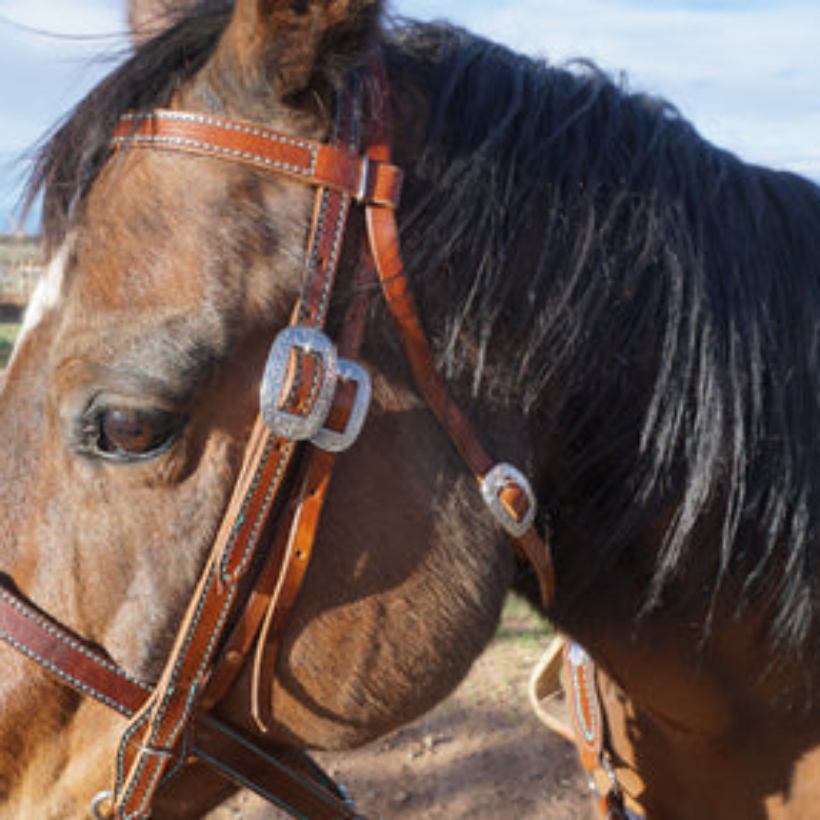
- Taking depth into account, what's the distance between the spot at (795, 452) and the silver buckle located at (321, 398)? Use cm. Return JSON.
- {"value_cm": 25.6}
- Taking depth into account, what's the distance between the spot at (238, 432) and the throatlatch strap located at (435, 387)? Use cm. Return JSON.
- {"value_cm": 10.5}
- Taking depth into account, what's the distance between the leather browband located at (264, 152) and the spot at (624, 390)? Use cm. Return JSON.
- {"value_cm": 22.5}
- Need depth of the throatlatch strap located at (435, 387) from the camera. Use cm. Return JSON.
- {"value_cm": 52.1}
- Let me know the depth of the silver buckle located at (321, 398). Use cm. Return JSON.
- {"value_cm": 51.1}
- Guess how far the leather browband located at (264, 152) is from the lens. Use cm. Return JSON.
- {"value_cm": 51.6}
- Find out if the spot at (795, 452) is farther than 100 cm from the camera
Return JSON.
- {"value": false}
